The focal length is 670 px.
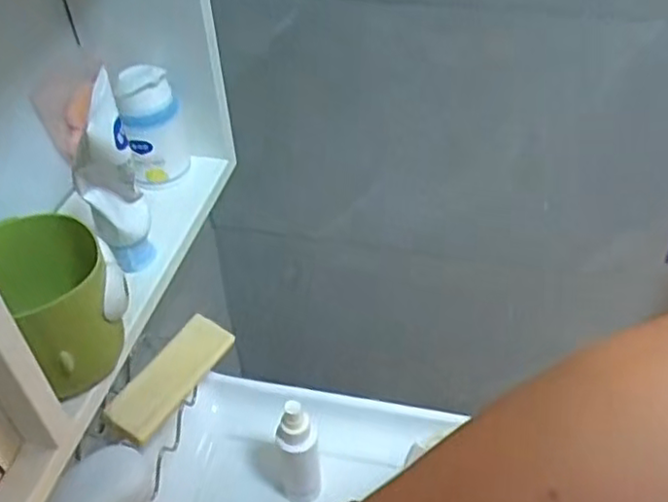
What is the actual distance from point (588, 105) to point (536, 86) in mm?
54

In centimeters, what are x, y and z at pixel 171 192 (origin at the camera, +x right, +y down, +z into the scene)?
(-12.4, -4.5, 51.1)

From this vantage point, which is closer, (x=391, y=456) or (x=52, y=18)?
(x=52, y=18)

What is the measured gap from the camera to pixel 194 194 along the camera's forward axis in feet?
1.746

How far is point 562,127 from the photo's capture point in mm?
632

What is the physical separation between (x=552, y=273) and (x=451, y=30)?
0.332m

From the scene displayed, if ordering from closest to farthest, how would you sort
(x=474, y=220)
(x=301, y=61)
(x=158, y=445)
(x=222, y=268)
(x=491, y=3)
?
1. (x=491, y=3)
2. (x=158, y=445)
3. (x=301, y=61)
4. (x=474, y=220)
5. (x=222, y=268)

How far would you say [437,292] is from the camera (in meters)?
0.846

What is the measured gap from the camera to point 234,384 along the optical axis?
0.758 meters

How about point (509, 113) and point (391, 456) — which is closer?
point (509, 113)

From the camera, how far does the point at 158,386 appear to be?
2.021 ft

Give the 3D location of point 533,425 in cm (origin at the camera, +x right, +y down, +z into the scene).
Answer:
(9.3, 8.2, 31.1)

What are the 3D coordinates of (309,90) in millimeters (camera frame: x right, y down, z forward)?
(-26, -169, 705)

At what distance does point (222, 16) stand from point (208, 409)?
0.420m

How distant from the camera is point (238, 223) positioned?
32.97 inches

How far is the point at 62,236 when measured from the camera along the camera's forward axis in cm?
37.5

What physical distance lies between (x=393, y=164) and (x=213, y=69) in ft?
0.935

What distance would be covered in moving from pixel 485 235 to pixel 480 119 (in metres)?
0.161

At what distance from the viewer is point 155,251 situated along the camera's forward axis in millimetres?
463

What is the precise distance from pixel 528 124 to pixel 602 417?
398 millimetres

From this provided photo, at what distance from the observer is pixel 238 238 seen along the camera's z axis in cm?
85.8

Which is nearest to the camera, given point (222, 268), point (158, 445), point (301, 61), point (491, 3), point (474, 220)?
point (491, 3)
